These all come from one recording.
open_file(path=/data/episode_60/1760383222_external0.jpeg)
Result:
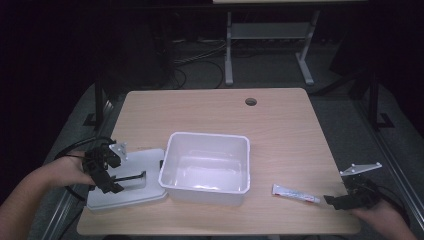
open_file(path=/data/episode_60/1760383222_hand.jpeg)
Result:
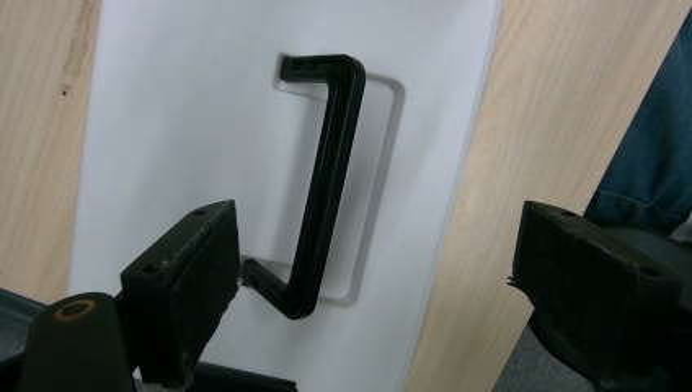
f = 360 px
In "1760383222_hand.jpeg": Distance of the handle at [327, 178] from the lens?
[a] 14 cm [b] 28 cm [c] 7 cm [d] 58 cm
a
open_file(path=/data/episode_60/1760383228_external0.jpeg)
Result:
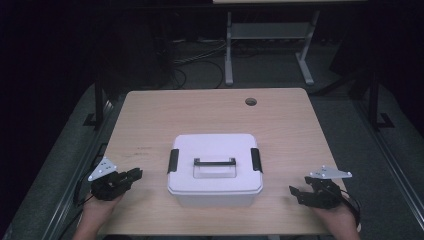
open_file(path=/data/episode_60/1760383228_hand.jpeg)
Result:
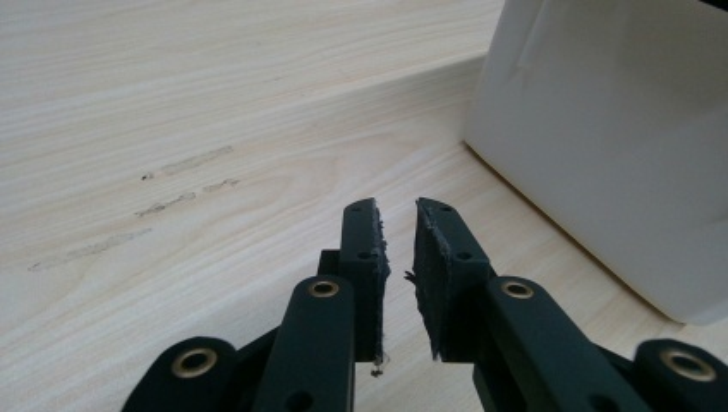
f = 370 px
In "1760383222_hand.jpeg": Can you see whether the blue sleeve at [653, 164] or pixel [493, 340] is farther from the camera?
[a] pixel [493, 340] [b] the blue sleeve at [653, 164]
b
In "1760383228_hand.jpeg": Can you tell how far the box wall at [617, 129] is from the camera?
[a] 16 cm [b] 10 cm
a
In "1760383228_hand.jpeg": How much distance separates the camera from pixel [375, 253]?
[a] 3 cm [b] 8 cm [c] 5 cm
b
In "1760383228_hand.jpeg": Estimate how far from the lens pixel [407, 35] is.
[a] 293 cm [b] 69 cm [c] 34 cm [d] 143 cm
c
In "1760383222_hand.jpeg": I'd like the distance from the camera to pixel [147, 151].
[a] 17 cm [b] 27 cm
a
